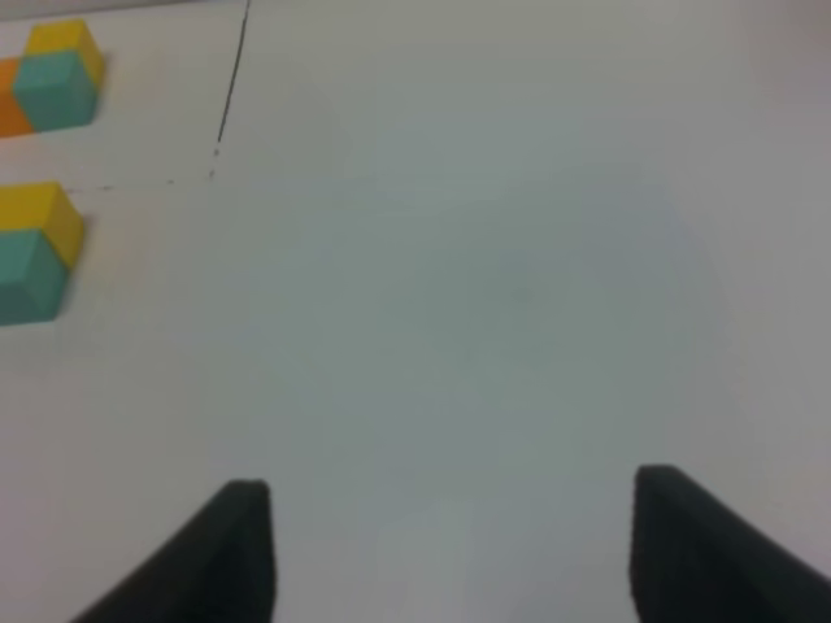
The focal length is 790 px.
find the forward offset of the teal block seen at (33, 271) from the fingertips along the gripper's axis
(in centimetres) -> 30.4
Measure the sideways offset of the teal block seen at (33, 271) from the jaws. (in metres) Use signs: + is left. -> 0.197
